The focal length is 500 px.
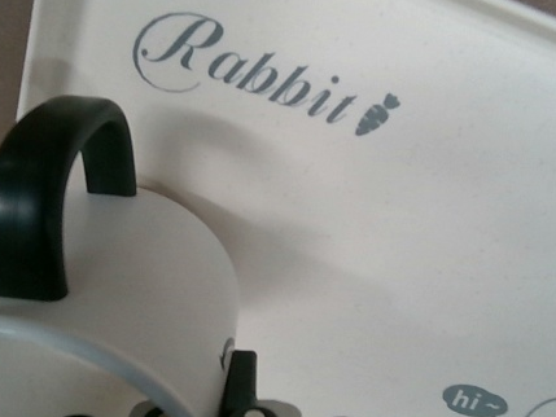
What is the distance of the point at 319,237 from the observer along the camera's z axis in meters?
0.187

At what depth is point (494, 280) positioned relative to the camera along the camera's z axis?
0.189 meters

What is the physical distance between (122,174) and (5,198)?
56mm

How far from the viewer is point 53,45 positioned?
0.531 ft

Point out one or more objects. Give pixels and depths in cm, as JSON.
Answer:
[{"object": "white cup", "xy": [114, 281], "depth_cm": 12.4}, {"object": "tray", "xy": [445, 216], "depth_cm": 18.0}]

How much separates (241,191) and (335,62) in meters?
0.055

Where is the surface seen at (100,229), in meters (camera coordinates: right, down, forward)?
(-0.051, 0.006, 0.143)

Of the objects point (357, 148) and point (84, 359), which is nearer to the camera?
point (84, 359)

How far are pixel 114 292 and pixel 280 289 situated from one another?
0.287ft

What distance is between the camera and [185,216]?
170 mm

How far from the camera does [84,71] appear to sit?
0.543 ft

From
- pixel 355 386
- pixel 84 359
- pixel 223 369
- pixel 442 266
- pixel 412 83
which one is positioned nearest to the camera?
pixel 84 359

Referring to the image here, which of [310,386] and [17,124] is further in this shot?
[310,386]

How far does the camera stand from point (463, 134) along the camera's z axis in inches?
6.60

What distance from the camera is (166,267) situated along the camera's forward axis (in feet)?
0.463

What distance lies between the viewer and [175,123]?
172 millimetres

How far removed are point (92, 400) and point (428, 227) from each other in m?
0.139

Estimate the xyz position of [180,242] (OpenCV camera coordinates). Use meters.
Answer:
(-0.030, 0.011, 0.155)
